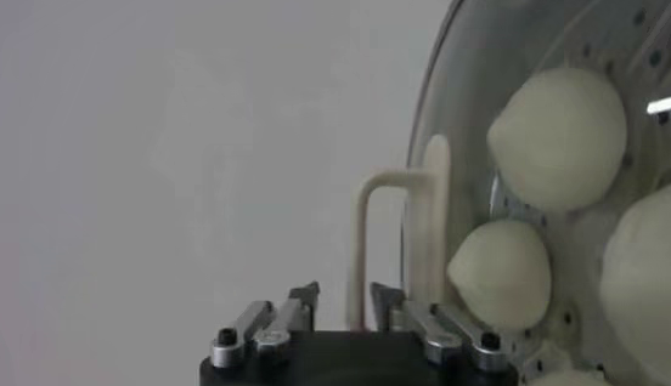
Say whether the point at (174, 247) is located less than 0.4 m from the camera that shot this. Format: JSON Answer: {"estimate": false}
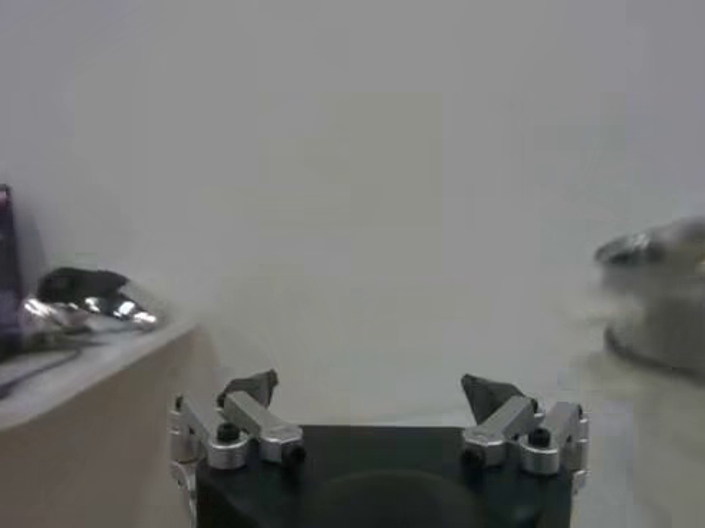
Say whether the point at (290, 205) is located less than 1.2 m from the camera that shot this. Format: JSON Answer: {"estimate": true}
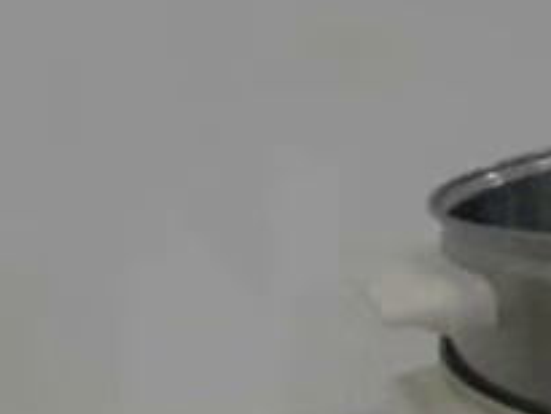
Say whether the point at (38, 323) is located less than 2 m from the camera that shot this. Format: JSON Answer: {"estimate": true}
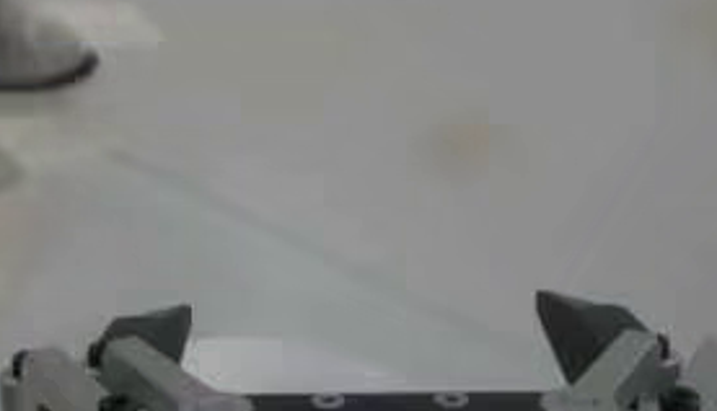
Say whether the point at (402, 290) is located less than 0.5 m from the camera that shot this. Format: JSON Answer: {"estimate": false}
